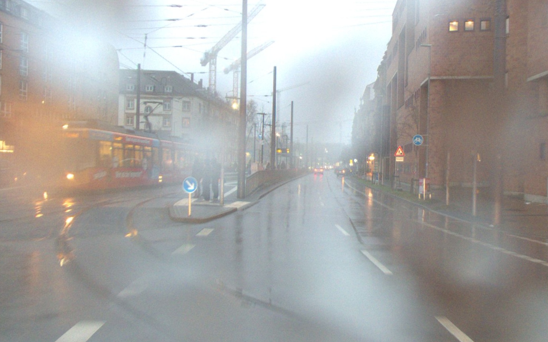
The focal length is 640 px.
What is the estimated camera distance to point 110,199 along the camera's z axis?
57.1ft

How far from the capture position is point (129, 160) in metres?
17.5

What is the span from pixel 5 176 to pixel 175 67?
21011 mm

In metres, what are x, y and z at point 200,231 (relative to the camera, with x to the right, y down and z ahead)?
(-2.01, 1.57, 17.70)

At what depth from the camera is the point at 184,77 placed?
1759 centimetres

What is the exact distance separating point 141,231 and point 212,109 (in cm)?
369

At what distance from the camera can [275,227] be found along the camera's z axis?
17812 millimetres

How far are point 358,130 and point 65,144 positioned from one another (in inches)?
991

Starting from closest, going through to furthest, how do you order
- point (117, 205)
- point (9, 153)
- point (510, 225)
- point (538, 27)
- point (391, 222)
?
point (117, 205) → point (510, 225) → point (538, 27) → point (391, 222) → point (9, 153)

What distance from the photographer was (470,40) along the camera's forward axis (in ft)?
161

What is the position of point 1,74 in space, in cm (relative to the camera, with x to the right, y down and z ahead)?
(-3023, -1022, 7290)

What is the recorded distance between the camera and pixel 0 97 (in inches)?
2847

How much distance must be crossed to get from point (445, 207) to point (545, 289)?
21.8 meters

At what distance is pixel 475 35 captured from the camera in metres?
49.0

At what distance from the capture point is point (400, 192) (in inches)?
1853

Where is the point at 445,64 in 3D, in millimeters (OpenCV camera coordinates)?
(13562, -8011, 49718)

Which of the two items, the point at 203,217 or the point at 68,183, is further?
the point at 68,183

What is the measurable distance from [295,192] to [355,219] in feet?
105

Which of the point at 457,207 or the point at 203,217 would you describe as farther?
the point at 457,207

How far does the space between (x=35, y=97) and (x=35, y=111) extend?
1.64 m

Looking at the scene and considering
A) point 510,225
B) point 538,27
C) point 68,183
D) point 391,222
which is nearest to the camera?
point 510,225

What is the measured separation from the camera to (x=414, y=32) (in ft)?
220

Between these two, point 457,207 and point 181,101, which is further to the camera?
point 457,207
